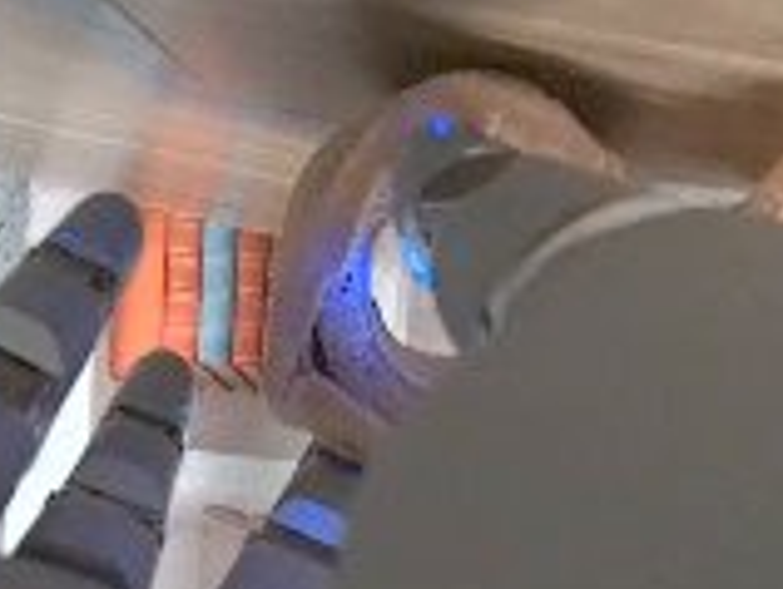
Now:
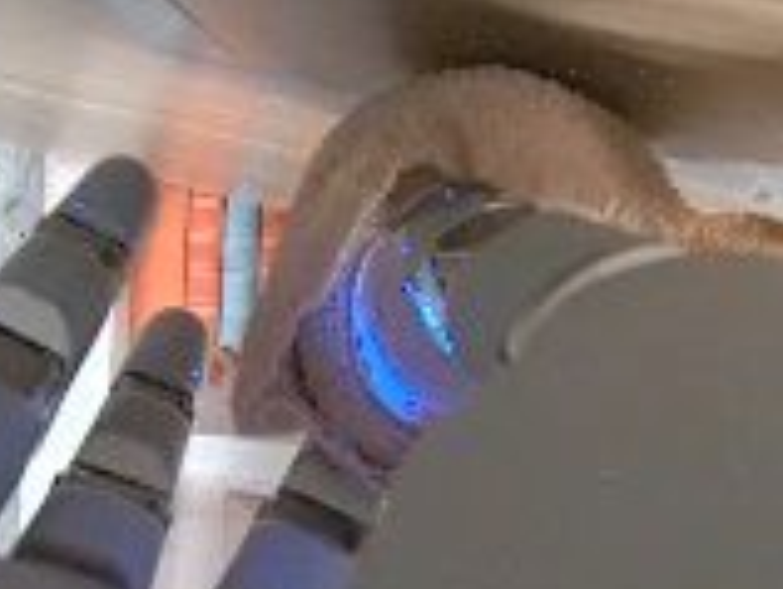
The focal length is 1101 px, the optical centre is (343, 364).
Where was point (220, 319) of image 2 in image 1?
[198, 341]
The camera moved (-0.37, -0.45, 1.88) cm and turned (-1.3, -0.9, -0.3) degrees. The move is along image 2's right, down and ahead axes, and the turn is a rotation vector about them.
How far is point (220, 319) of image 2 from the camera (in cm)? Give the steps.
In image 1: (198, 341)
Lens distortion: small
Without the rotation = (198, 341) rotated by (1.3, 0.9, 0.3) degrees = (216, 315)
Disparity in x = 216 − 220 = -4 px, too small to triangulate
Depth by eye ≈ 52.6 cm
